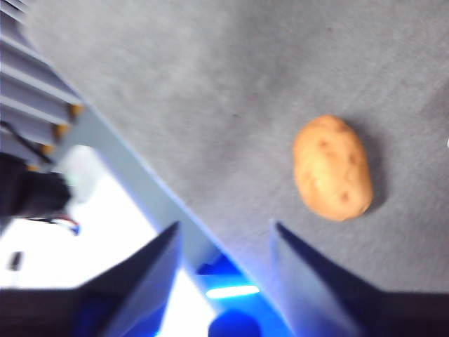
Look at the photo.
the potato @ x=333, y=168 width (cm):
6.2
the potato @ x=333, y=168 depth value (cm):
26.3
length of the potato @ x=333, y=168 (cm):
9.4
